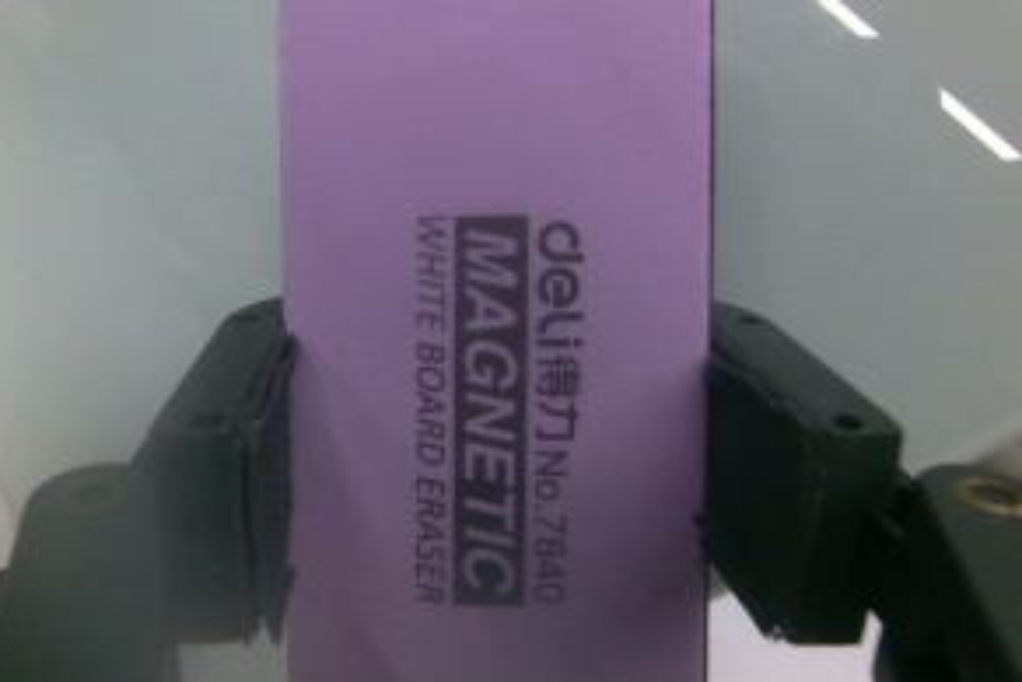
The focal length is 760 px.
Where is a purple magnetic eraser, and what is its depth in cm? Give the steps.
Position in the image: (495, 57)
Edges: (295, 328), (705, 328)
Apparent size = 705 - 295 = 410 px
Real size ≈ 4.4 cm
Depth = focal length · real size / apparent size = 760 · 4.4 / 410 = 8.2 cm
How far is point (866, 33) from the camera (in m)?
0.103
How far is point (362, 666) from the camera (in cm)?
8.7
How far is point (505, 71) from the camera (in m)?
0.080
